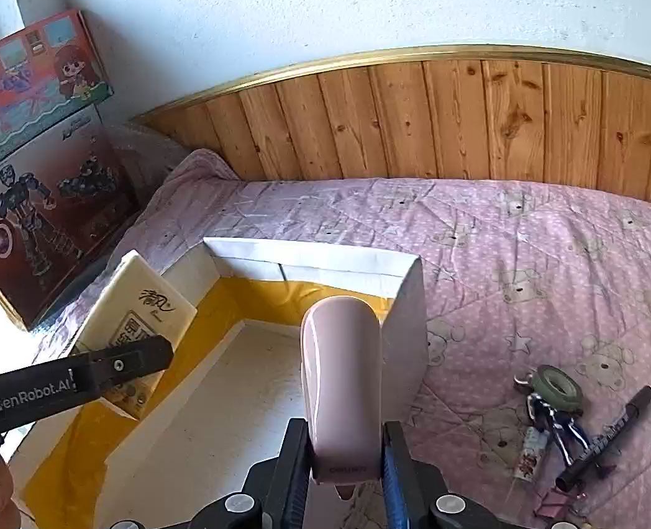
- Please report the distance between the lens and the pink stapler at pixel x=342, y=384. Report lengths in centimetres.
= 10.4
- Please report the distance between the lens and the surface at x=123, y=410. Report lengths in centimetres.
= 16.4
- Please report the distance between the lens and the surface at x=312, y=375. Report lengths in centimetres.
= 10.8
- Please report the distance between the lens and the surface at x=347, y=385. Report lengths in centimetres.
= 10.4
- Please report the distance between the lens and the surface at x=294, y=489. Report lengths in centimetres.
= 7.9
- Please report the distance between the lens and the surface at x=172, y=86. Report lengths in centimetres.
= 74.7
